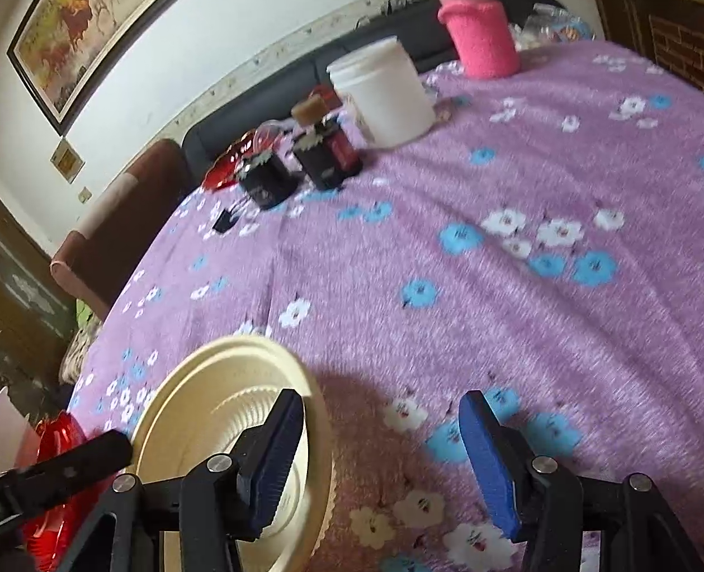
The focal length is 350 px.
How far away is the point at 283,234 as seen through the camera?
319 mm

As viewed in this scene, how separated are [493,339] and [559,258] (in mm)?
62

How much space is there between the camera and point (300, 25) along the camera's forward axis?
4.061ft

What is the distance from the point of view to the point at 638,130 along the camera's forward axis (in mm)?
181

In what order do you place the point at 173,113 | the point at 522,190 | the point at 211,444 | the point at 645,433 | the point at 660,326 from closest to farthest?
1. the point at 645,433
2. the point at 660,326
3. the point at 211,444
4. the point at 522,190
5. the point at 173,113

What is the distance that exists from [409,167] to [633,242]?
0.200 meters

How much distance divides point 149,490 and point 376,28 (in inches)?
59.43

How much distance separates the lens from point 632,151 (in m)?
0.174

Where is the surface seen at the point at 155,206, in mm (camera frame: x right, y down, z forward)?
(-986, -408, 1483)

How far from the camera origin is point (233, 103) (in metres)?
1.401

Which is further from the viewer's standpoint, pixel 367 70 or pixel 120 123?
pixel 120 123

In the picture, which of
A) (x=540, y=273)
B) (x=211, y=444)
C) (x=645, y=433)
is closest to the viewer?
(x=645, y=433)

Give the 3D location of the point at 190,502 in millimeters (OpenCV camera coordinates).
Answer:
(-39, 49, 62)

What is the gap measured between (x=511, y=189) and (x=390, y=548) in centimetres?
22.2

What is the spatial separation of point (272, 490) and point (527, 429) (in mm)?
102

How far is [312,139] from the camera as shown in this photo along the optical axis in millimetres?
323

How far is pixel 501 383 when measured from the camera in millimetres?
137

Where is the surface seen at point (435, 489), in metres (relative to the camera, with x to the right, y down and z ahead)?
(0.033, 0.084, 0.121)

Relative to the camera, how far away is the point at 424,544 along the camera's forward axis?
106 millimetres

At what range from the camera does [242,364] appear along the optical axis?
0.574ft

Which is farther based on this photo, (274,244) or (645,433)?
(274,244)

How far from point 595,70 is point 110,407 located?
0.690m
